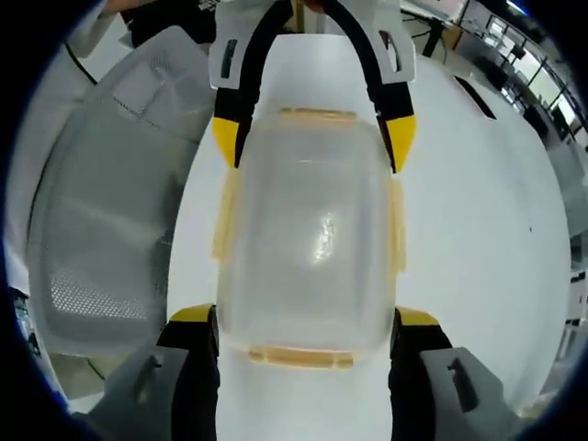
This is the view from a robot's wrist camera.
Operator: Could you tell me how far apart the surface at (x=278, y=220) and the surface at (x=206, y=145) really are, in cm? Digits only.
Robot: 14.8
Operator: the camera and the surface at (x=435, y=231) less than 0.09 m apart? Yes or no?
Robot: No.
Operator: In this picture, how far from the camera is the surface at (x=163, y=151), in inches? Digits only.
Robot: 7.9
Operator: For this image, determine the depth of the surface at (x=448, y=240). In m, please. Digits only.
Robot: 0.176
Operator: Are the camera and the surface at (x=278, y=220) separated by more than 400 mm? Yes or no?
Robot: No.
